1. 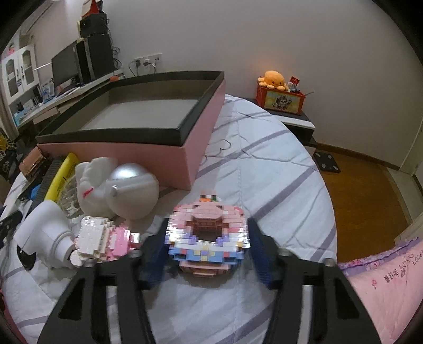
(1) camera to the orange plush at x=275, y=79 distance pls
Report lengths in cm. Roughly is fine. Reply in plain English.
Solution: Relative to the camera, the orange plush at x=275, y=79 sits at a depth of 82 centimeters.
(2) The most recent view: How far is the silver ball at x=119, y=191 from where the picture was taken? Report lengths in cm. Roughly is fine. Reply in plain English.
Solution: Measured from the camera, the silver ball at x=119, y=191 is 9 centimeters away.
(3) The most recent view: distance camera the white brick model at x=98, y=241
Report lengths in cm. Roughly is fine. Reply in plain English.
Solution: The camera is separated from the white brick model at x=98, y=241 by 8 centimeters.
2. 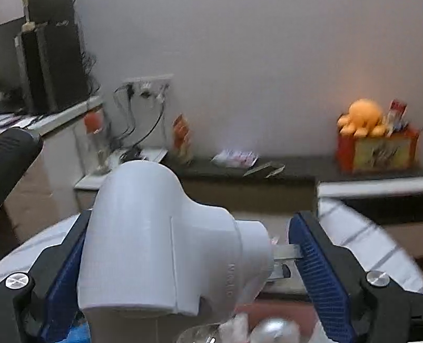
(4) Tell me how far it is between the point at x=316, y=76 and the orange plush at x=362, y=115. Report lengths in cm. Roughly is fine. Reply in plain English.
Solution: The distance of the point at x=316, y=76 from the orange plush at x=362, y=115 is about 27 centimeters.
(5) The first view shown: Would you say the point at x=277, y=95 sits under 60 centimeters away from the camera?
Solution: no
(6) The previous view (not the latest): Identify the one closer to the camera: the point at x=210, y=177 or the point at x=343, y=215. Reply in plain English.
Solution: Of the point at x=210, y=177 and the point at x=343, y=215, the camera is closer to the point at x=210, y=177.
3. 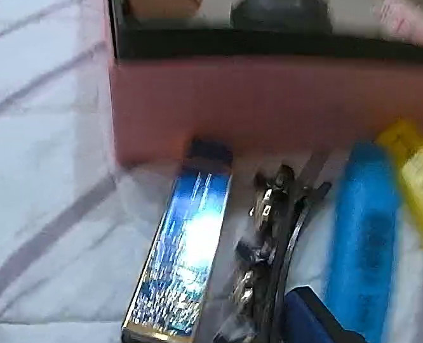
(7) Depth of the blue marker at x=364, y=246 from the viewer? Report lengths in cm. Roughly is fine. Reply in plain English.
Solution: The blue marker at x=364, y=246 sits 12 centimeters from the camera.
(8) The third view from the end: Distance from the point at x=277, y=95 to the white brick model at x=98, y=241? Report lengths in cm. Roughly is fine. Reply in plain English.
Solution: The real-world distance between the white brick model at x=98, y=241 and the point at x=277, y=95 is approximately 114 centimeters.
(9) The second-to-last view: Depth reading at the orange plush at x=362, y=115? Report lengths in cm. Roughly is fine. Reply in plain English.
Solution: The range from the camera to the orange plush at x=362, y=115 is 113 centimeters.
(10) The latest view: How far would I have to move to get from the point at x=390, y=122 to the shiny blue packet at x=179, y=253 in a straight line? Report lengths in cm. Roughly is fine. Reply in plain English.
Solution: The distance from the point at x=390, y=122 to the shiny blue packet at x=179, y=253 is 11 centimeters.
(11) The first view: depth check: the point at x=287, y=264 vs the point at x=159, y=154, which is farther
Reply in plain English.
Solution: Of the point at x=287, y=264 and the point at x=159, y=154, the one farther from the camera is the point at x=159, y=154.
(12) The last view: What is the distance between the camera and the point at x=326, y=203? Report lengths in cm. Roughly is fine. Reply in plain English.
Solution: The depth at the point at x=326, y=203 is 15 centimeters.
